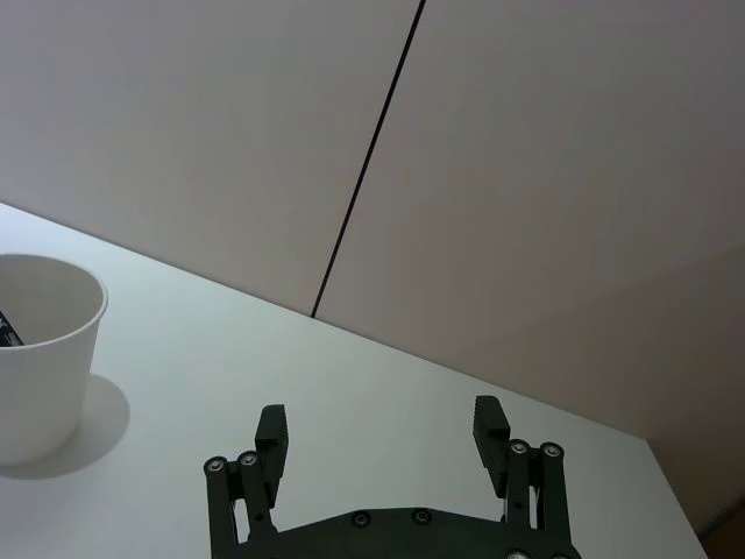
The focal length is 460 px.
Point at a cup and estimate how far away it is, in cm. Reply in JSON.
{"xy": [41, 351], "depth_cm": 23.9}
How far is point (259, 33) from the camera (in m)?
0.396
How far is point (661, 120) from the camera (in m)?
0.387
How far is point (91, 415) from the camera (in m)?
0.339
